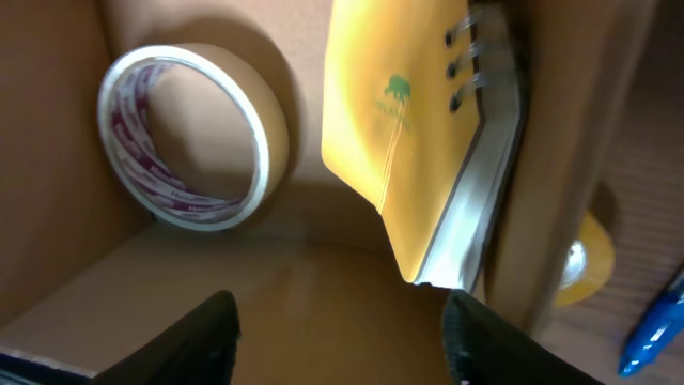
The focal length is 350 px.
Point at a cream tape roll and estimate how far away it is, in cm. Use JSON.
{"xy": [203, 213], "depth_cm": 18.6}
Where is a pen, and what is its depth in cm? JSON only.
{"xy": [658, 327], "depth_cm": 16.4}
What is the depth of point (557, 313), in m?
0.184
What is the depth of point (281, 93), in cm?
16.6
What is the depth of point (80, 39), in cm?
16.2
